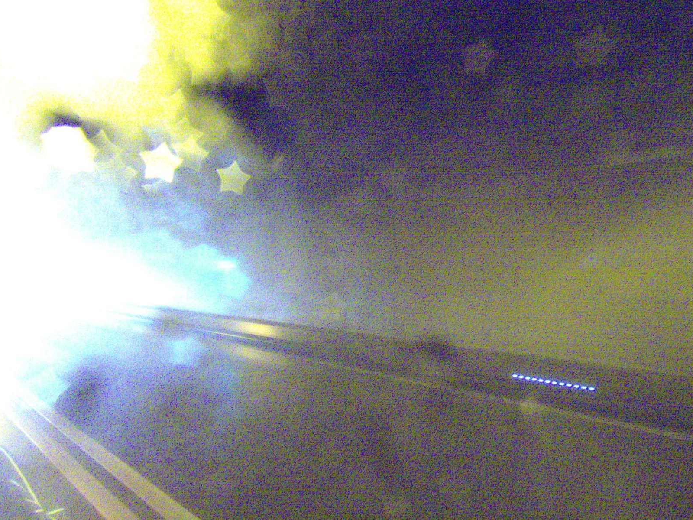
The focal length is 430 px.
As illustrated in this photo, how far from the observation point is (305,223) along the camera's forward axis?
9.53 m

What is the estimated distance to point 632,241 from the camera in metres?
5.29

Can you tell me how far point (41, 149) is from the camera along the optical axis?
13544mm

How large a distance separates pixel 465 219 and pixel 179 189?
9.44 metres

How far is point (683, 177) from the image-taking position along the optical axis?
4912 millimetres

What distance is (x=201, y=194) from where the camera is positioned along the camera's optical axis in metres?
12.3

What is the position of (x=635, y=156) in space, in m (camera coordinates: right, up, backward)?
(3.60, 1.25, -5.25)

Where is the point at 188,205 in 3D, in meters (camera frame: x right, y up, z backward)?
(-4.65, 1.57, -12.91)

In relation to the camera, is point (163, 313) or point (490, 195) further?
point (163, 313)

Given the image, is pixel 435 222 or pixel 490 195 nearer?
pixel 490 195

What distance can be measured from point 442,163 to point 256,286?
5728mm

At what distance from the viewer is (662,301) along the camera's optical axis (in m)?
5.03

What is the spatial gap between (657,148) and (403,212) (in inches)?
151

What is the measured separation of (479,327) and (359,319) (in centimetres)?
247

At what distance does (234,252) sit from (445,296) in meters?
6.51

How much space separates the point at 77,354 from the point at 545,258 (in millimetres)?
7790

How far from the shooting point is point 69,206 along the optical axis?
2028 cm

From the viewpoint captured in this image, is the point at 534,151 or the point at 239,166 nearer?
the point at 534,151

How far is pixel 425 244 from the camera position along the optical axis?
292 inches

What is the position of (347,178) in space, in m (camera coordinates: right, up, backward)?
(0.02, 1.58, -8.58)

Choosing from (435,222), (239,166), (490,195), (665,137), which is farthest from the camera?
(239,166)

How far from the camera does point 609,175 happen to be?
5445 mm

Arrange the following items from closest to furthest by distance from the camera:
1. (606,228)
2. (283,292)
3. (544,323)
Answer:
(606,228), (544,323), (283,292)
